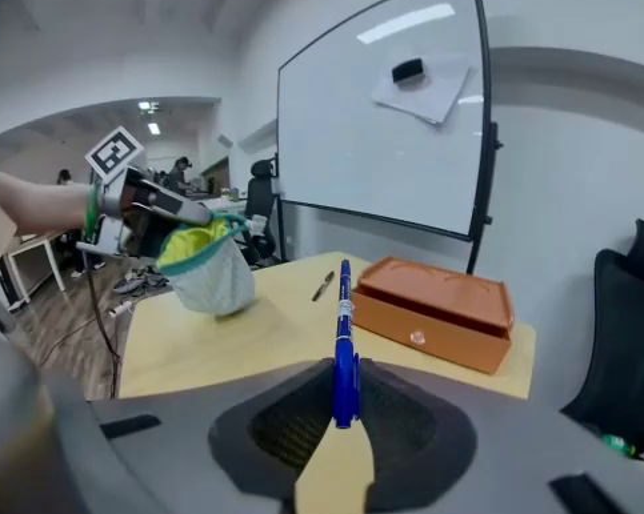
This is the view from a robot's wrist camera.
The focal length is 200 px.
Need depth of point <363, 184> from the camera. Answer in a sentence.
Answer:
The distance between the lens and point <363, 184> is 29.4 in.
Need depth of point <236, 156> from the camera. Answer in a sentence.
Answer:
The distance between the lens and point <236, 156> is 97.7 in.
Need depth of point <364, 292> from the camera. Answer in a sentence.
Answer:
The distance between the lens and point <364, 292> is 12.9 in.
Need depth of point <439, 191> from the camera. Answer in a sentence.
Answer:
The distance between the lens and point <439, 191> is 20.2 in.
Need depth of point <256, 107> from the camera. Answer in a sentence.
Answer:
The distance between the lens and point <256, 107> is 67.9 in.
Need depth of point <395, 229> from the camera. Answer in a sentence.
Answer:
The distance between the lens and point <395, 229> is 39.5 in.
